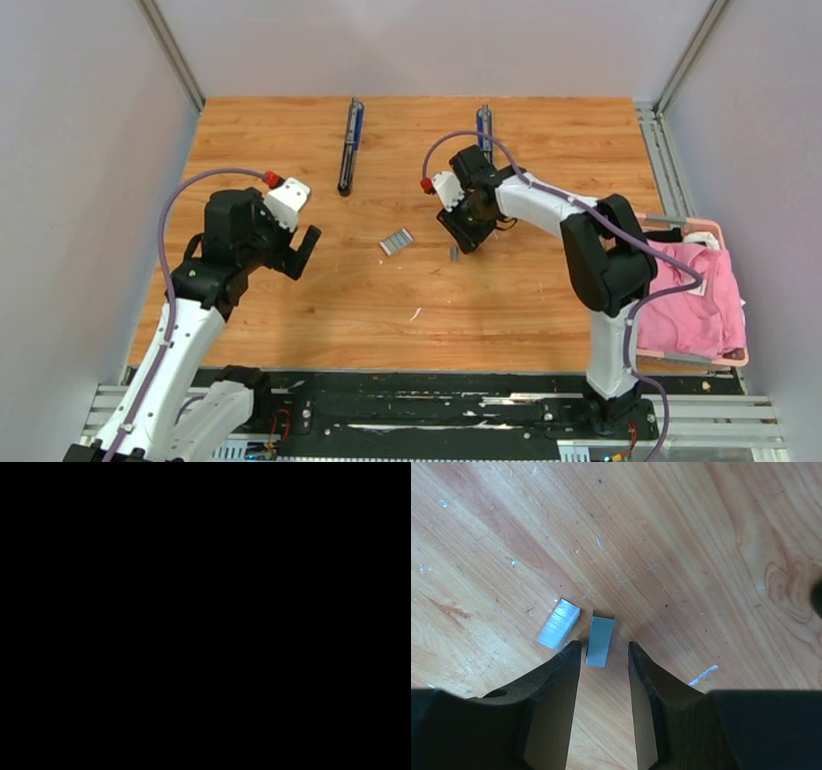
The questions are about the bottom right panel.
Looking through the camera, the staple strip at 600,643 is about 15cm away.
